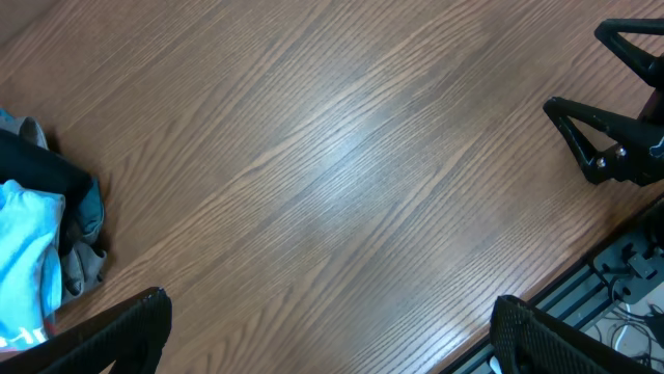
Give the straight-line distance between the cloth @ (31,208) and the tool tip.
1. 78.2 centimetres
2. 38.1 centimetres
3. 160.4 centimetres
2
